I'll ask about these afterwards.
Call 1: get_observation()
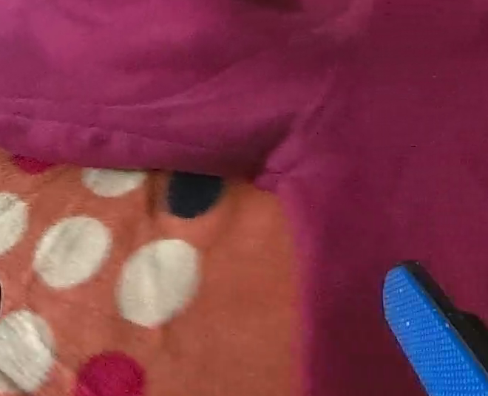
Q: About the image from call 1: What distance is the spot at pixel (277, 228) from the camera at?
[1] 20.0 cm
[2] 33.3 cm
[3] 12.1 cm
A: 1
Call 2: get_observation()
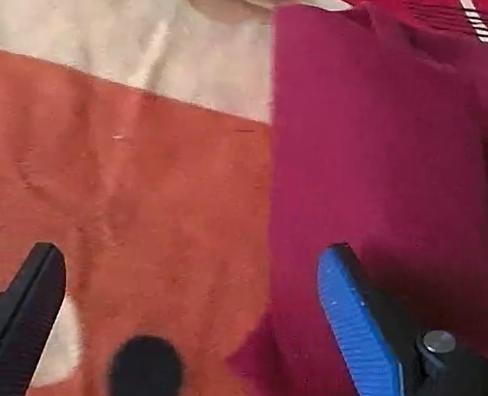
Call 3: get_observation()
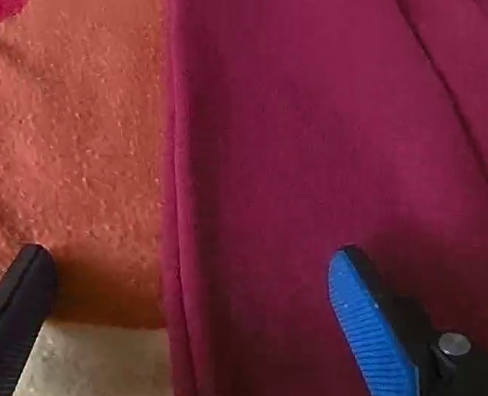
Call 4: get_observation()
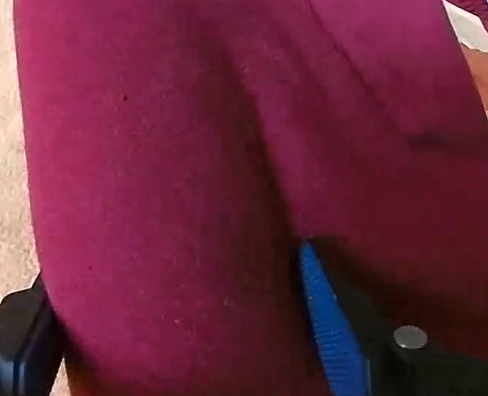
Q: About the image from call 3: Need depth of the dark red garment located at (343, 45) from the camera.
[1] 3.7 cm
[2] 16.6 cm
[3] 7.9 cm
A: 2
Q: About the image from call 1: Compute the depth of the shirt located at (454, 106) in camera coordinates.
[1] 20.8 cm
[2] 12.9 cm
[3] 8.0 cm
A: 1
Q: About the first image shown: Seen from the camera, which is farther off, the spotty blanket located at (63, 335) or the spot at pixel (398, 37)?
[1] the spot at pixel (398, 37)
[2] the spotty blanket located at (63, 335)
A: 1
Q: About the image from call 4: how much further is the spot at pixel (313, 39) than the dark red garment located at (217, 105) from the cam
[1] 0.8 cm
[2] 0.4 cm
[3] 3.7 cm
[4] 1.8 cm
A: 3
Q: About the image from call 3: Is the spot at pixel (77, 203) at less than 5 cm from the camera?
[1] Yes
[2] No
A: 2
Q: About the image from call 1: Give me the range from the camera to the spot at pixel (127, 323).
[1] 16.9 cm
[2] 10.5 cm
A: 1
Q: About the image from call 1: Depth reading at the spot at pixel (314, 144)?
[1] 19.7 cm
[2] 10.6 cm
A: 1
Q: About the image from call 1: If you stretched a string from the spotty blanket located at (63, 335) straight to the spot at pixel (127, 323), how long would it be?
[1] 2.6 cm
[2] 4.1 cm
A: 1
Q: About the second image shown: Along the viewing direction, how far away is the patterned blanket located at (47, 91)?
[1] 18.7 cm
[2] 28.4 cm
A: 1
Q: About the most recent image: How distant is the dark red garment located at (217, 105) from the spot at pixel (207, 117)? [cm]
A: 0.6 cm.
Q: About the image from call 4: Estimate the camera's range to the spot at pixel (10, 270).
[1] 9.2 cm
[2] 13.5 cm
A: 2
